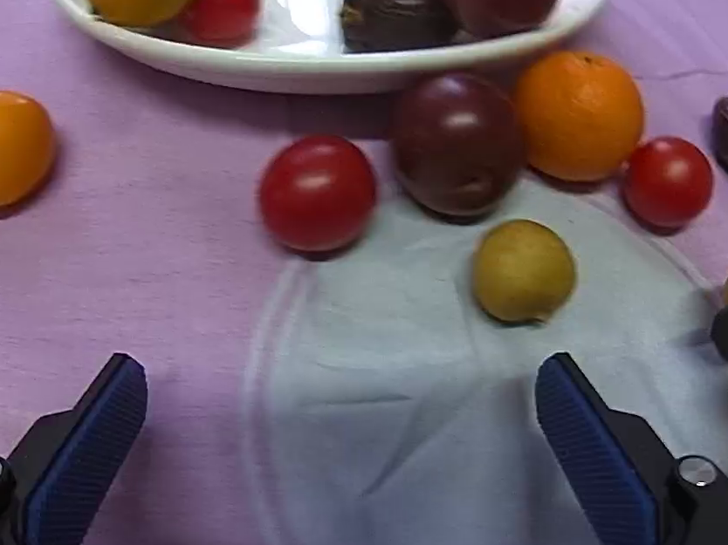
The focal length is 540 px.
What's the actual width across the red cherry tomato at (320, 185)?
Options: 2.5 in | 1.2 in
1.2 in

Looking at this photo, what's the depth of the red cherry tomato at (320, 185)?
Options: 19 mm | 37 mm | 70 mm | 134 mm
134 mm

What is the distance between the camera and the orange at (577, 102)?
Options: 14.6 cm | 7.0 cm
14.6 cm

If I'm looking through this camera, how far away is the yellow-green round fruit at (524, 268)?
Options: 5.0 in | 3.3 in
5.0 in

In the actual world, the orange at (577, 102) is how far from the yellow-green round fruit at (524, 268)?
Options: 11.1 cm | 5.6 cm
5.6 cm

